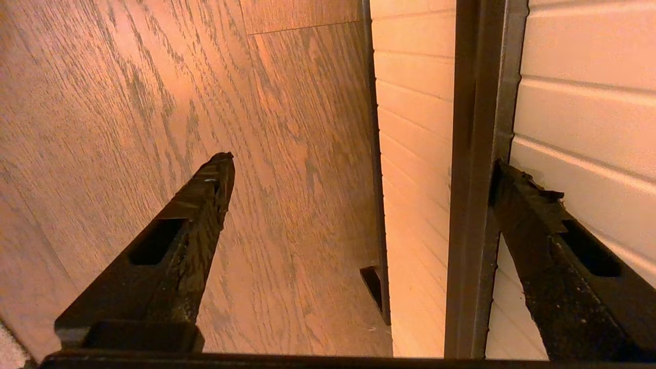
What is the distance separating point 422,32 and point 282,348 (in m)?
0.49

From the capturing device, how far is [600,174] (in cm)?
9.0

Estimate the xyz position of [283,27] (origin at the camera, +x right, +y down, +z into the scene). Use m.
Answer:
(-0.048, -0.163, 0.335)

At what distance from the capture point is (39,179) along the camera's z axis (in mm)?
334

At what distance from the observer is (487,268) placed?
0.473ft

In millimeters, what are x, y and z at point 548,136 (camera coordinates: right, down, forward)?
(69, -16, 104)

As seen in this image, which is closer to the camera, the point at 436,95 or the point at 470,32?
the point at 470,32

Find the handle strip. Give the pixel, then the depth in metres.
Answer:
[474,153], 0.128 metres

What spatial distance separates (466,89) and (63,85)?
1.182 ft

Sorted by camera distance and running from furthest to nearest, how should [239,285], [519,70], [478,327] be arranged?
[239,285], [478,327], [519,70]

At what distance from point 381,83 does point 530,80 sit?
15.2cm

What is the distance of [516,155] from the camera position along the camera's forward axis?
0.391 ft

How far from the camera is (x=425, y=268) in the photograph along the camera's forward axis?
252 millimetres

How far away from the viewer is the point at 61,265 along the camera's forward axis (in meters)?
0.37

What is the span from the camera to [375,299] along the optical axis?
43.2cm

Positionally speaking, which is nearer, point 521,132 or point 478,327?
point 521,132

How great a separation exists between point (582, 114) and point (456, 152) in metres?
0.05

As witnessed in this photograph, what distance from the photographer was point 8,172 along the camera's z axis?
325 millimetres
